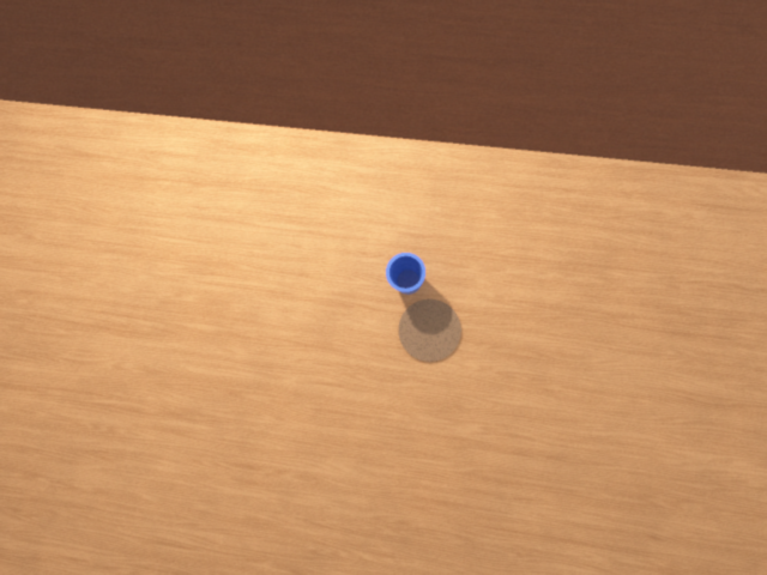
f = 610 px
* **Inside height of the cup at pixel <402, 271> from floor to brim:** 2.6 in
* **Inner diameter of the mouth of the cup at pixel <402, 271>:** 1.9 in
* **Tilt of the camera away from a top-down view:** 11°
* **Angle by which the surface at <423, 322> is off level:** 0°
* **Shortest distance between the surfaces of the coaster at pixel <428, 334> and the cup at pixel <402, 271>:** 0.6 in
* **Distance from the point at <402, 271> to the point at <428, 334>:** 4.2 in
